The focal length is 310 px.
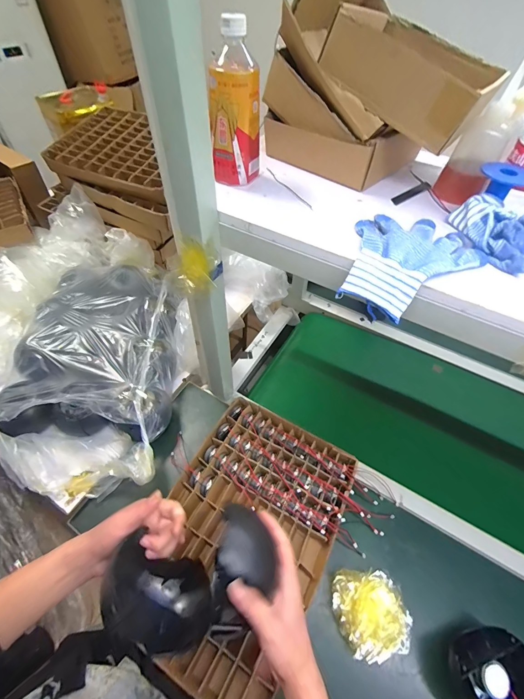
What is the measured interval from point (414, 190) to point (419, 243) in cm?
17.7

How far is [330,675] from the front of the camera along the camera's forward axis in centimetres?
54.0

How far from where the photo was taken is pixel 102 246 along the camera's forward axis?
1.017 metres

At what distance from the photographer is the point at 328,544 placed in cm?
61.2

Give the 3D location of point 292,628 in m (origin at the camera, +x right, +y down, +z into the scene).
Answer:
(0.030, 0.279, 0.327)

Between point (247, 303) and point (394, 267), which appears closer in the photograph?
point (394, 267)

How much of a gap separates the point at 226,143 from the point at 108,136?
796 mm

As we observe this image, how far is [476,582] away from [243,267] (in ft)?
3.020

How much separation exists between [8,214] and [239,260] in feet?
2.434

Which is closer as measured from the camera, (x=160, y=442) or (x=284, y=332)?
(x=160, y=442)

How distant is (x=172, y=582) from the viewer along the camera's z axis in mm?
408

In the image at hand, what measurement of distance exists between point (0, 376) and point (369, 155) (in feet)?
3.229

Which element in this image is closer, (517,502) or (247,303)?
(517,502)

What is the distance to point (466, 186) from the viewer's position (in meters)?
0.462

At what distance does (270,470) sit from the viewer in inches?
26.69

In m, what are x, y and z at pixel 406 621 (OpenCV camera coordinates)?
(0.234, 0.440, 0.535)

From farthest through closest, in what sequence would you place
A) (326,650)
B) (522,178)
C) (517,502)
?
(517,502) > (326,650) > (522,178)

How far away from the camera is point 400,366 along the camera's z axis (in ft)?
3.235

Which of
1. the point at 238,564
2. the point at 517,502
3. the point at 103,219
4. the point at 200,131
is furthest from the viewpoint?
the point at 103,219

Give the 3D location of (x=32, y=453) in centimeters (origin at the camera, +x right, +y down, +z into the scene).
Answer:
(-51.7, 23.0, 69.5)

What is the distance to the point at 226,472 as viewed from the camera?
0.675m

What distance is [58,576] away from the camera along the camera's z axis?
0.360m

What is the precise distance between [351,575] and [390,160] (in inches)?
27.78
